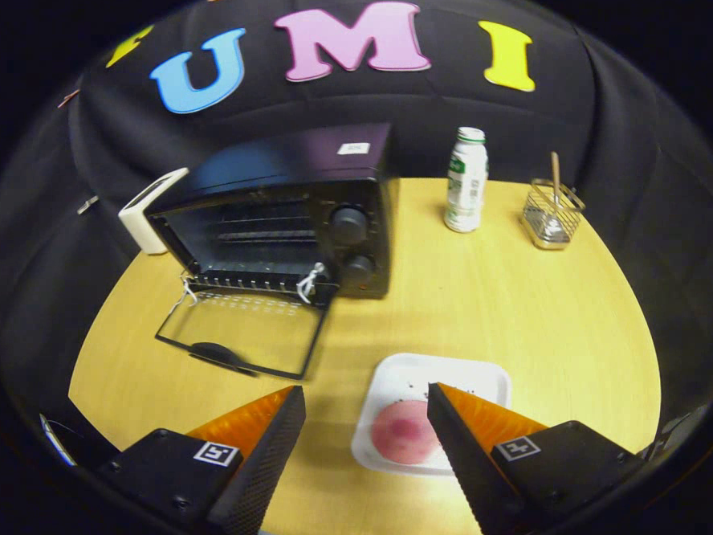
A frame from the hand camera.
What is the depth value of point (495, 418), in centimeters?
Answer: 8.6 centimeters
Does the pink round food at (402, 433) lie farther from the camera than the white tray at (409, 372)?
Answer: no
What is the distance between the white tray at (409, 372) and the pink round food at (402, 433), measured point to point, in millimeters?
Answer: 80 millimeters
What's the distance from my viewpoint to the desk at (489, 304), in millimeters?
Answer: 318 millimeters
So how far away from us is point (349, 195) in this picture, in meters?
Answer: 0.223 meters
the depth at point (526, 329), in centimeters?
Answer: 27.9 centimeters
